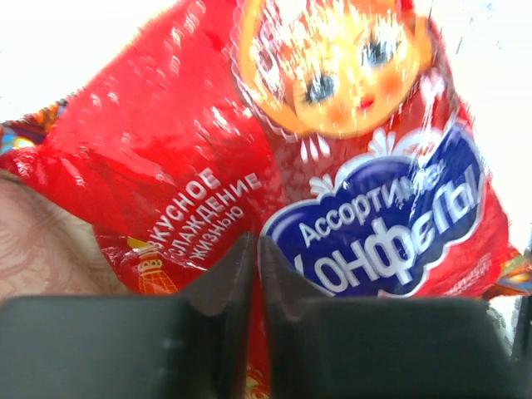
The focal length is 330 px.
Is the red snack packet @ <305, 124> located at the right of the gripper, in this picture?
Yep.

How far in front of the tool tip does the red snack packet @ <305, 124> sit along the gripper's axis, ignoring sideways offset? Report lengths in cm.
Approximately 1.4 centimeters.

